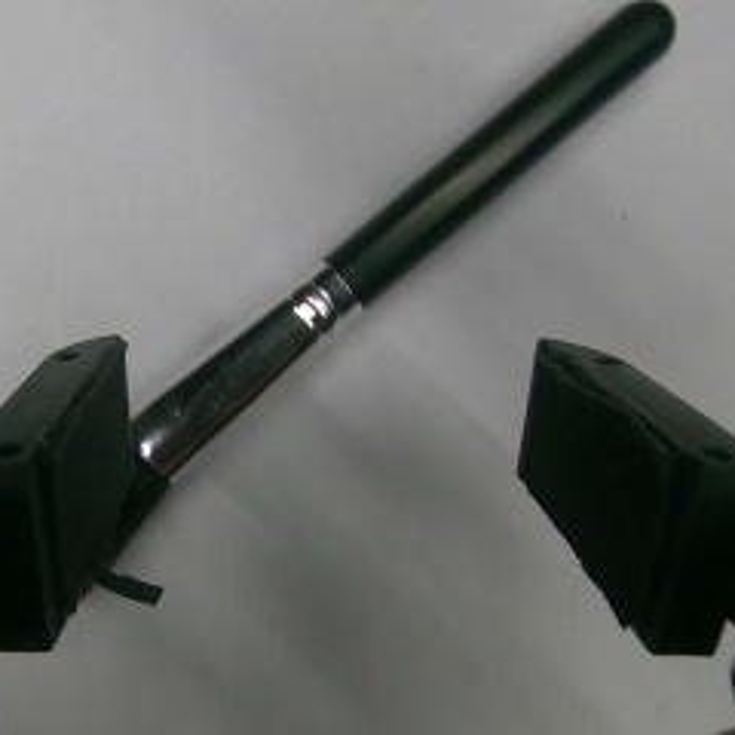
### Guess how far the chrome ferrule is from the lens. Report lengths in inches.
4.5 in

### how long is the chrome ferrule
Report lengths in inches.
1.8 in

